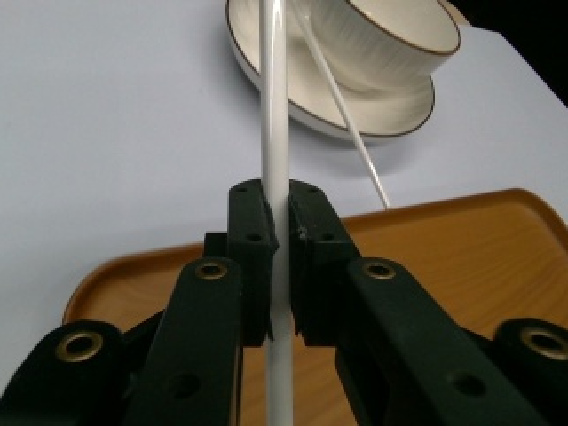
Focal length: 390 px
closer one? the chopstick at pixel (x=274, y=87) / the point at (x=299, y=407)
the chopstick at pixel (x=274, y=87)

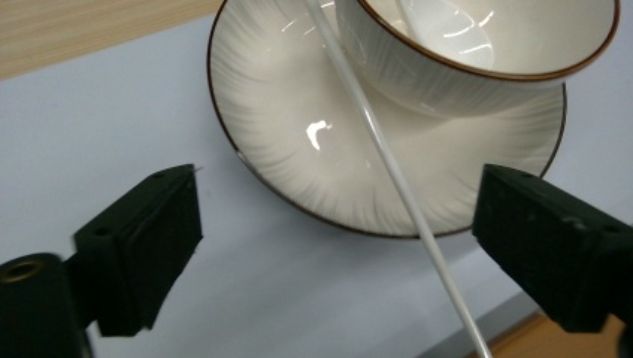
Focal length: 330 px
closer one? the point at (x=584, y=84) / the stick at pixel (x=396, y=179)
the stick at pixel (x=396, y=179)

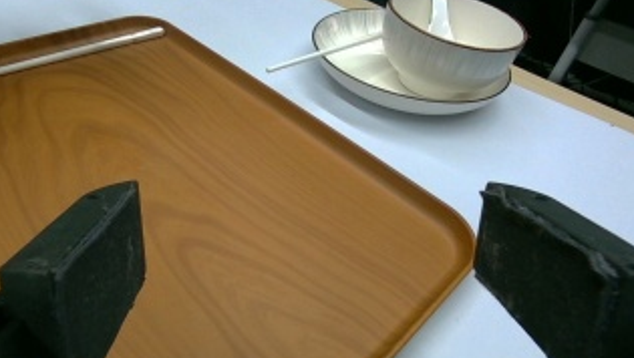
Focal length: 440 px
closer one? the point at (x=79, y=115) / the point at (x=262, y=99)
the point at (x=79, y=115)

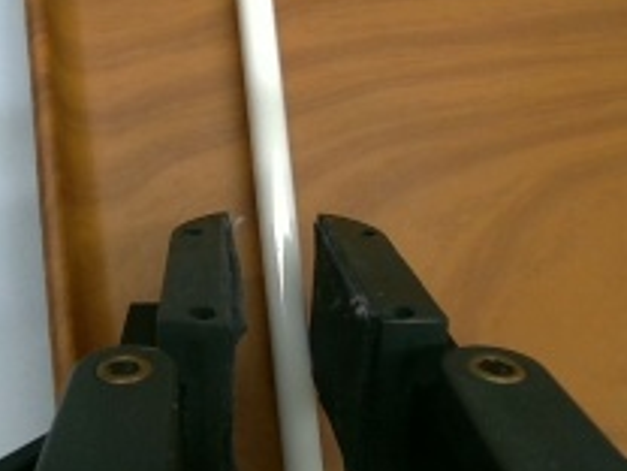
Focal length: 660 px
closer one? the point at (x=574, y=203) / the point at (x=305, y=315)
the point at (x=305, y=315)

